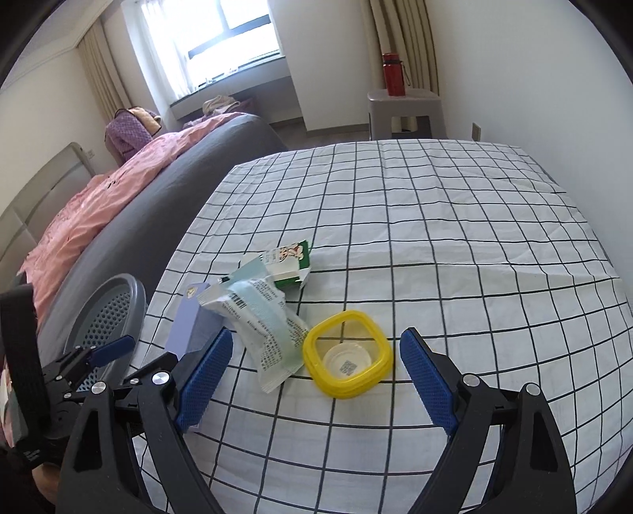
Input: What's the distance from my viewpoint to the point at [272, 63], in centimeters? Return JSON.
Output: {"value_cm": 151.7}
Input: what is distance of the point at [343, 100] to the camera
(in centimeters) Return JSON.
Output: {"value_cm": 155.0}
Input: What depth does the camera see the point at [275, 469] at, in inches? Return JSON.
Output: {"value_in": 5.5}
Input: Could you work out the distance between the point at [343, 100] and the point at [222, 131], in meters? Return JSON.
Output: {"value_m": 1.167}
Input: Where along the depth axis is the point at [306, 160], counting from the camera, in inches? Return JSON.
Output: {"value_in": 18.7}
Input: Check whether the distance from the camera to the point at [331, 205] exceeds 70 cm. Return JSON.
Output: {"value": false}
